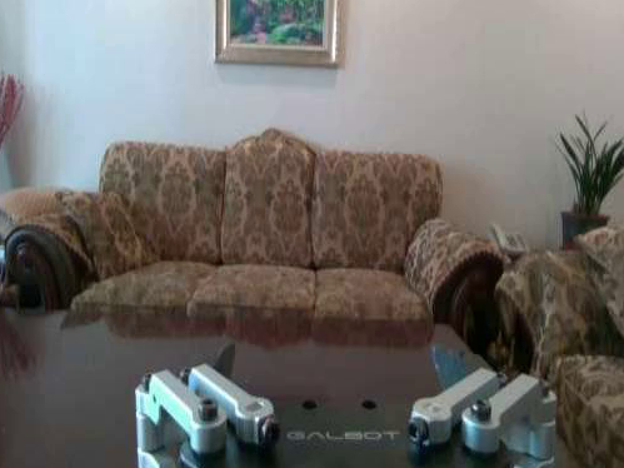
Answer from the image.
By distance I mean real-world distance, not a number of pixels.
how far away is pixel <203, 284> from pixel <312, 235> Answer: roughly 0.69 m
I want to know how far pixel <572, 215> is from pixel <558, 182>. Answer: roughly 0.25 m
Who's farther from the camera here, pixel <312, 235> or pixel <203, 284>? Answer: pixel <312, 235>
